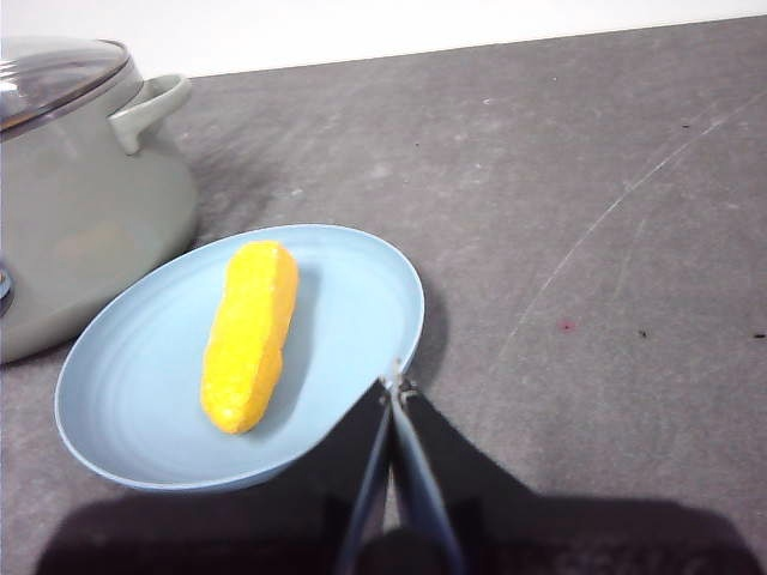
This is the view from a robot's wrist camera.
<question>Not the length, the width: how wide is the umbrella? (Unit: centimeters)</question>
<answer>No umbrella in view.</answer>
<question>Where in the image can you see the plate?</question>
<answer>(x=133, y=383)</answer>
